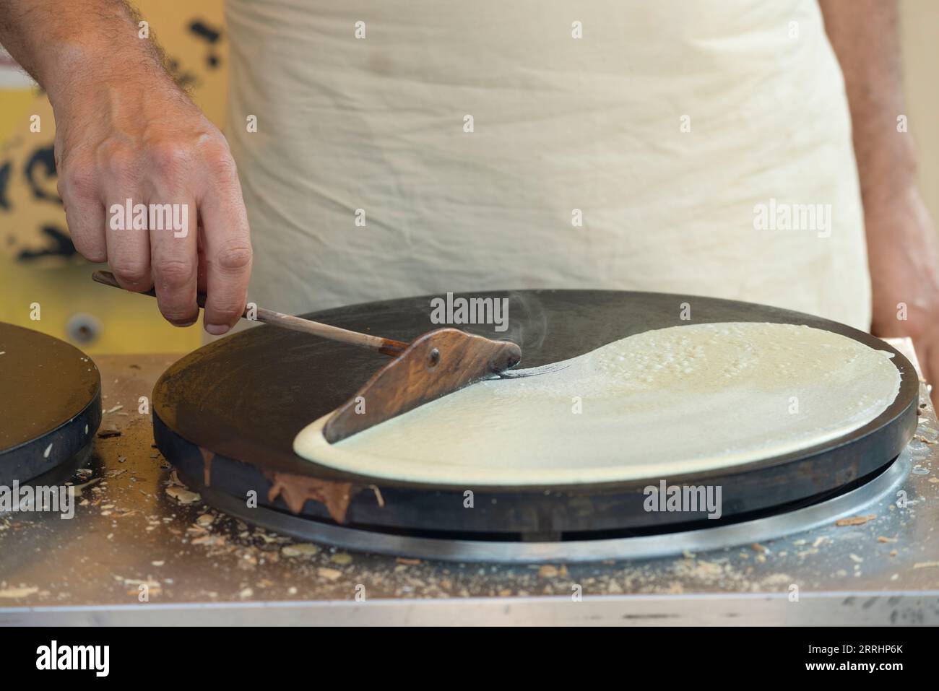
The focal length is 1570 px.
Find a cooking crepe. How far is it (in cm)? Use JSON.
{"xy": [632, 411], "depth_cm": 83.6}
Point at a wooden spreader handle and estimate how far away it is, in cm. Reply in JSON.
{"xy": [291, 322], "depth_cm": 86.4}
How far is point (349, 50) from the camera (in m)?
1.117
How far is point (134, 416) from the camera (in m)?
0.952
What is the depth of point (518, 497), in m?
0.728
